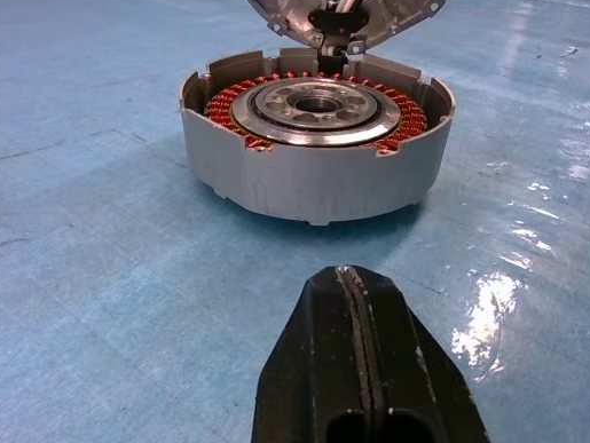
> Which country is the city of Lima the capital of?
Peru
> I'd like the distance from the camera to the spot at (x=493, y=292). Answer in centimetres.
13.7cm
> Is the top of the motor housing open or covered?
Open
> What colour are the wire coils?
Copper red
> I want to know how far the motor housing at (x=315, y=150) is from the spot at (x=339, y=47). Answer in centimetres.
7.1cm
> Is the spot at (x=501, y=408) or the spot at (x=467, y=73) the nearer one?
The spot at (x=501, y=408)
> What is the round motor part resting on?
The round motor part is resting on a blue surface.
> Report the depth value at the motor housing at (x=315, y=150). Answer in centimetres.
13.2cm
